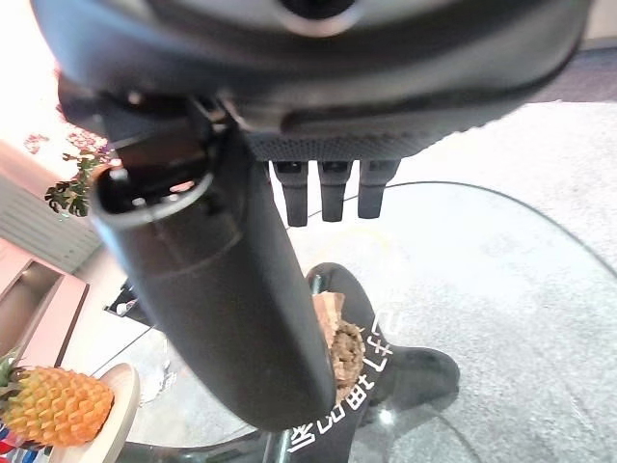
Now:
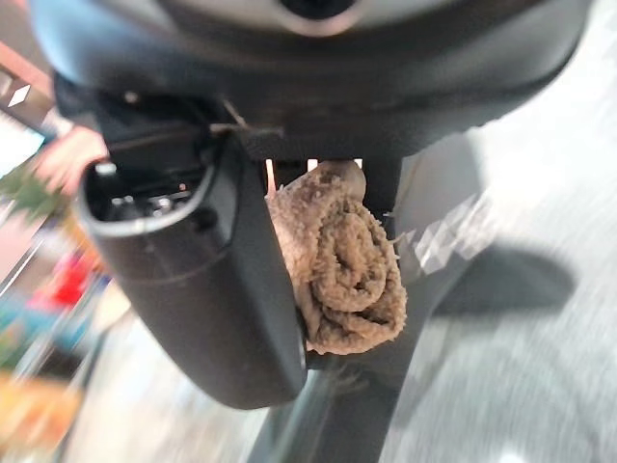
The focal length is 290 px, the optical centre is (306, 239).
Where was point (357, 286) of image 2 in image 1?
out of view
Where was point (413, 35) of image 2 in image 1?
on the gripper
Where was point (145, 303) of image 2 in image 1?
on the gripper
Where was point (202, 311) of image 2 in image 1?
on the gripper
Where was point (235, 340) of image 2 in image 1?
on the gripper
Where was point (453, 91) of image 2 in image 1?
on the gripper
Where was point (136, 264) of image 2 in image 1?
on the gripper
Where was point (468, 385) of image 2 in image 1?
out of view
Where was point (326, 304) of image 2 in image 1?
out of view
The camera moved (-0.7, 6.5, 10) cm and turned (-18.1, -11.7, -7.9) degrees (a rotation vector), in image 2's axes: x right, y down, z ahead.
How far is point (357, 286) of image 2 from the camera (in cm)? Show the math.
Same point in image 1: out of view, so can't triangulate
Depth by eye ≈ 8.5 cm
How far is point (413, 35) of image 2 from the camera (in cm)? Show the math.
Same point in image 1: it moves with the camera, so can't triangulate
Depth by eye ≈ 4.2 cm
